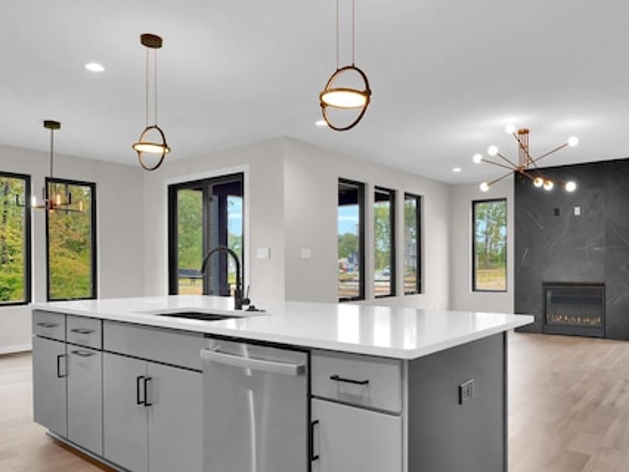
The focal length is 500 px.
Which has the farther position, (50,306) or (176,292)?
(176,292)

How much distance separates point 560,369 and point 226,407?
4.38 m

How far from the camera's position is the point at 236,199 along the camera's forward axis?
23.9 feet

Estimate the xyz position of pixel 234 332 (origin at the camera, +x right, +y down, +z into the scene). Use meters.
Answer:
(-0.31, 0.38, 1.98)

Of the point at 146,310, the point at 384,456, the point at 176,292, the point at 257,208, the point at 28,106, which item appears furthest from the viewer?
the point at 176,292

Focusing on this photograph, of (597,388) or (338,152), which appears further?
(338,152)

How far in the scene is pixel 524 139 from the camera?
19.5 feet

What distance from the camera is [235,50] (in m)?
3.78

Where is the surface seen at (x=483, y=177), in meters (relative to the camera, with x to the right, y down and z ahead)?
(2.94, -1.00, 8.61)

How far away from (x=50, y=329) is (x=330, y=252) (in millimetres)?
3765

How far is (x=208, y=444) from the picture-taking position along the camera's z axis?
2135 mm

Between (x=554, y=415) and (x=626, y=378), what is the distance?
1.72m

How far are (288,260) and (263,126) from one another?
1.53 metres

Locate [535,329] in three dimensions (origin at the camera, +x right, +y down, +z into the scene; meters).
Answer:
(3.62, 1.54, 7.91)

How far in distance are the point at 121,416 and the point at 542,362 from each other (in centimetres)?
469

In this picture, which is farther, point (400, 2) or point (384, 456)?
point (400, 2)

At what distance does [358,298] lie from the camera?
7.25m

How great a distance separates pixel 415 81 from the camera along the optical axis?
426 cm

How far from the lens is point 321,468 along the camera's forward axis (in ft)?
5.62

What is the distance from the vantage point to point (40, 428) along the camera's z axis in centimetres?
357

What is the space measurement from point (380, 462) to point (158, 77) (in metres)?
3.73

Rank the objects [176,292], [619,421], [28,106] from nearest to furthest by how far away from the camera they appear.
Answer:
[619,421] → [28,106] → [176,292]

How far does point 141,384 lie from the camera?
251cm
